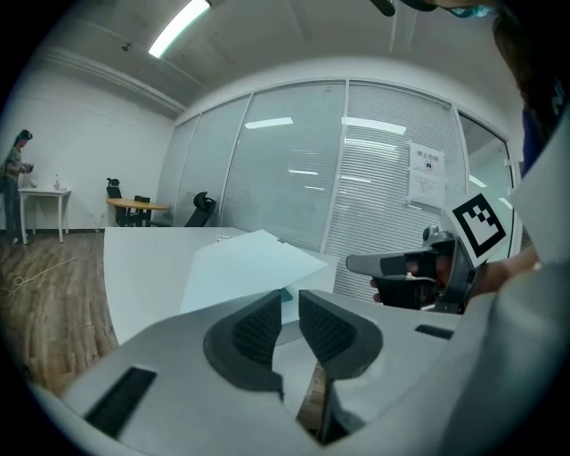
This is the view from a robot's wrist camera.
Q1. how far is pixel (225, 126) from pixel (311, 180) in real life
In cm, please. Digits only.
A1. 133.7

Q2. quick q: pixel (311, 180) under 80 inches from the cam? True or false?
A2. true

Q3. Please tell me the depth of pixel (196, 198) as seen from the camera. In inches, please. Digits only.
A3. 48.4

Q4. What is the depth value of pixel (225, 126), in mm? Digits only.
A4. 1360

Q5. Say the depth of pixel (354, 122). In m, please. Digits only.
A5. 0.871

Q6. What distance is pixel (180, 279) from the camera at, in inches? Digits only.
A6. 11.5

